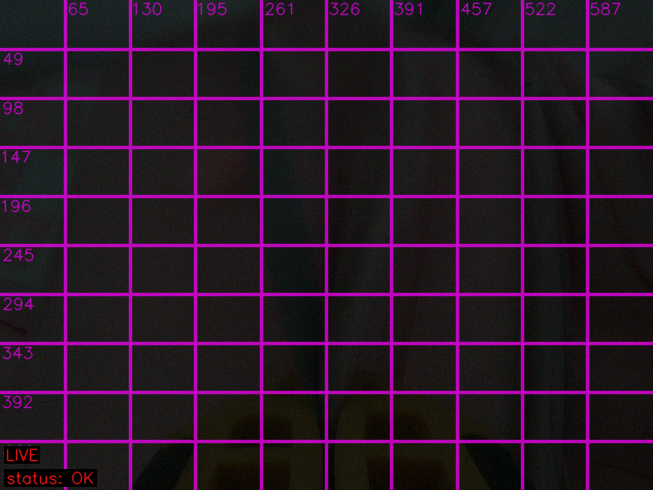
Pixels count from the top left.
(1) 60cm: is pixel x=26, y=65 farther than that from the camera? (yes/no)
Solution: no
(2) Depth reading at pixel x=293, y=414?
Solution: about 7.1cm
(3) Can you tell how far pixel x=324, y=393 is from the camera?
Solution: about 7.9cm
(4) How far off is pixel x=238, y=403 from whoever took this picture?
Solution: about 7.5cm
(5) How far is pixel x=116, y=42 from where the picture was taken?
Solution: about 37.2cm
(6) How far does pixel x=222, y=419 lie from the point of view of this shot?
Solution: about 7.0cm
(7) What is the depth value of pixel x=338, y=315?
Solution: about 7.9cm
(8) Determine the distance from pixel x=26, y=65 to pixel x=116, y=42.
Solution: about 7.9cm
